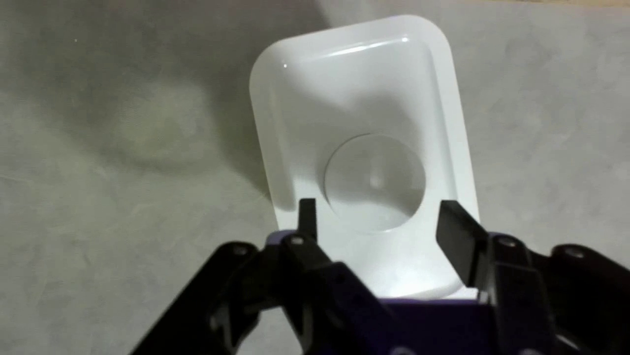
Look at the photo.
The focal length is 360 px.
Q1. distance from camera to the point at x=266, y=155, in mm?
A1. Approx. 188 millimeters.

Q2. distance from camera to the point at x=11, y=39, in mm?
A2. Approx. 320 millimeters.

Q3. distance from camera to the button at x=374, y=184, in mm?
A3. Approx. 185 millimeters.

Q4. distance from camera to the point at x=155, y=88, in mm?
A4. Approx. 332 millimeters.

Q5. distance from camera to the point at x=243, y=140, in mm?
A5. Approx. 343 millimeters.

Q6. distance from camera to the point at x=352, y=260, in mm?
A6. Approx. 195 millimeters.

